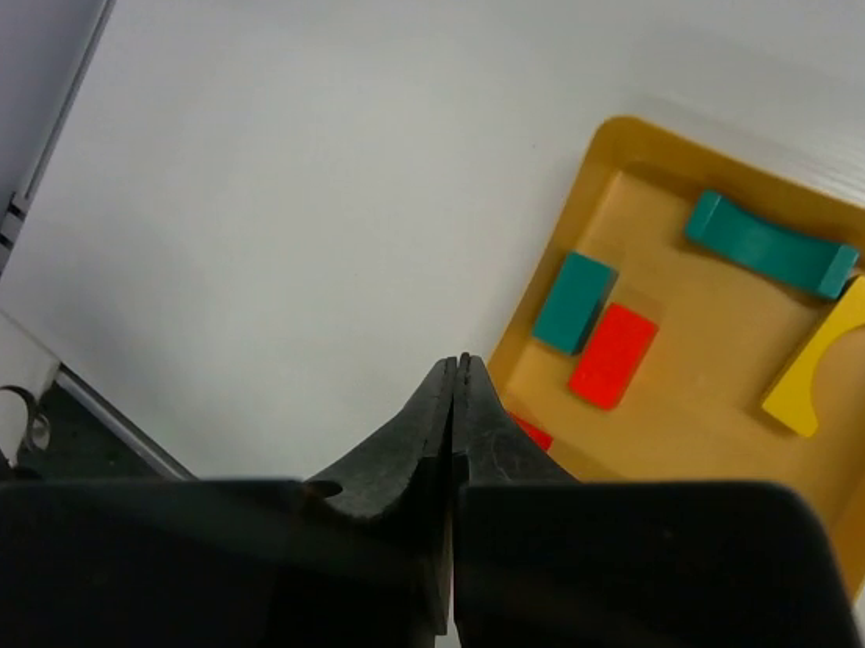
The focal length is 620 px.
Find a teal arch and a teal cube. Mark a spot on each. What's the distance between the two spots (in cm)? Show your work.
Teal arch: at (767, 243), depth ≈ 30.2 cm
Teal cube: at (574, 299), depth ≈ 32.4 cm
Difference in the image plane ≈ 9.6 cm
Depth difference = 32.4 − 30.2 = 2.2 cm
Total distance = √(difference in the image plane² + depth difference²) = √(9.6² + 2.2²) = 9.8 cm
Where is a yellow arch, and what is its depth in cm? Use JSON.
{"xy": [795, 399], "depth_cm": 28.9}
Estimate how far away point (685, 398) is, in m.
0.321
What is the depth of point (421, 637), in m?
0.068
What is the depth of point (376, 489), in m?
0.073
